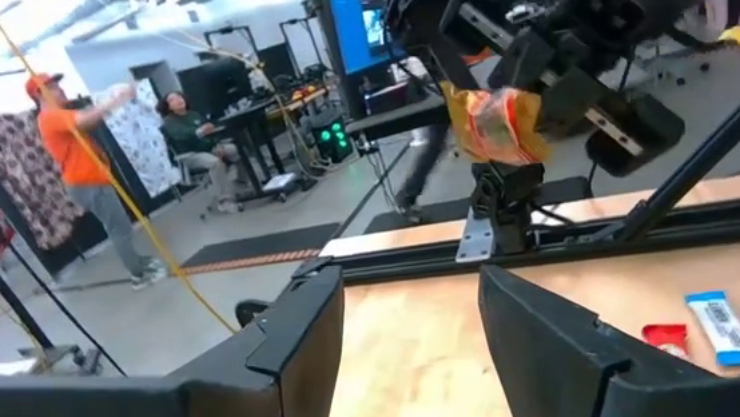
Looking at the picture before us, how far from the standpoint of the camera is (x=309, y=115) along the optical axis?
5.456 metres

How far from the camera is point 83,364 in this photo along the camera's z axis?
267.1 cm

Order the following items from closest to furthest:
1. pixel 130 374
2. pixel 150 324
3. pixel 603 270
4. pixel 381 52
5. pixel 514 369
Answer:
pixel 514 369, pixel 603 270, pixel 381 52, pixel 130 374, pixel 150 324

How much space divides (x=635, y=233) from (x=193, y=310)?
2.966 meters

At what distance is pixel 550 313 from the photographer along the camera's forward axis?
0.251ft

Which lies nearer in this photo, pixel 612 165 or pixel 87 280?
pixel 612 165

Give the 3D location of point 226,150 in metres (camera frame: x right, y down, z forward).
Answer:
(-1.550, -0.628, 4.713)

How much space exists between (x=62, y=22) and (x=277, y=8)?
230.6 cm

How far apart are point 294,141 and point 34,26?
285.8 cm

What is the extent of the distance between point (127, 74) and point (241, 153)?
172.4 cm

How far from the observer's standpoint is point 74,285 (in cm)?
443.4

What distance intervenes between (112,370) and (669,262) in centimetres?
291.2

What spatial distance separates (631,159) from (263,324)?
0.330m

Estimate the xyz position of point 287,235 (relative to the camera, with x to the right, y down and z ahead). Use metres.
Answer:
(-0.693, 0.232, 3.677)

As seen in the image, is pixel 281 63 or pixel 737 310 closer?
pixel 737 310

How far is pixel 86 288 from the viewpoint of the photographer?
4.233 meters

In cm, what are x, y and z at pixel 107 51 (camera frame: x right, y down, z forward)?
(-297.1, -177.8, 493.5)

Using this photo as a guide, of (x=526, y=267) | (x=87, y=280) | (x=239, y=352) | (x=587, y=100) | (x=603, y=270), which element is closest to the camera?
(x=239, y=352)

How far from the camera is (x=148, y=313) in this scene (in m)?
3.181

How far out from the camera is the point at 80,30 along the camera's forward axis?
4796mm

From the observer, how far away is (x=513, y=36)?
1.031 ft

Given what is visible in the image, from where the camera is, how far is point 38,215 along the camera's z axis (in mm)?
4426

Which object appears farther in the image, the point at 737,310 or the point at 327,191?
the point at 327,191
